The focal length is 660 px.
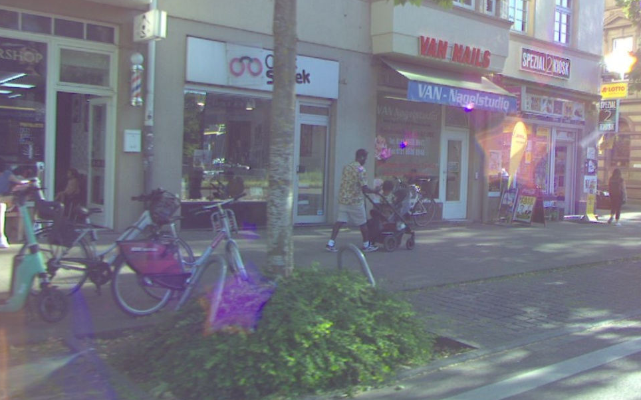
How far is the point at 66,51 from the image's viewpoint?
10.8 m

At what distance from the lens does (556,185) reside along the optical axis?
810 inches

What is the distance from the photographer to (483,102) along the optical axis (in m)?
15.0

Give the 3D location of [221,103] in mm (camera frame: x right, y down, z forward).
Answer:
(-2897, -2738, 19344)

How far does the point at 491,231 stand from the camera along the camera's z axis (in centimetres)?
1450

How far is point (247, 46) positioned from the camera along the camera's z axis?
40.1ft

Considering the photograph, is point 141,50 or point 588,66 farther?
point 588,66

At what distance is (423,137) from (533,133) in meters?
3.11

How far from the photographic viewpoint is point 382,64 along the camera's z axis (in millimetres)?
14510

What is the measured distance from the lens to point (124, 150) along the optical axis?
10933mm

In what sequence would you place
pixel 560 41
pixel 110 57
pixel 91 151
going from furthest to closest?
pixel 560 41
pixel 91 151
pixel 110 57

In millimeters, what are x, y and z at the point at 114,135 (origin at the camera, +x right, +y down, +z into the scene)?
(-3446, -1046, 11044)

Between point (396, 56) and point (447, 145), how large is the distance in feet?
14.8

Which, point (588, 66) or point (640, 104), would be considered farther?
point (640, 104)

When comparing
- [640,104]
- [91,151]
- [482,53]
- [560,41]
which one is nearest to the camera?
[91,151]

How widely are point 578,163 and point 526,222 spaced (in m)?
4.44

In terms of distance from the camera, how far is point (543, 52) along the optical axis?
1821 cm

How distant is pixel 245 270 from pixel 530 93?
13333mm

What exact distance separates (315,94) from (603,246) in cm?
640

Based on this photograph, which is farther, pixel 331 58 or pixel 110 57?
pixel 331 58

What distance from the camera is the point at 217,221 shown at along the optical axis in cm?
677

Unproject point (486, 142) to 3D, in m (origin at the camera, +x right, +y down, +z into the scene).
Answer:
(4.29, -1.42, 16.88)

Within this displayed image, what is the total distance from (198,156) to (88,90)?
2.68 meters
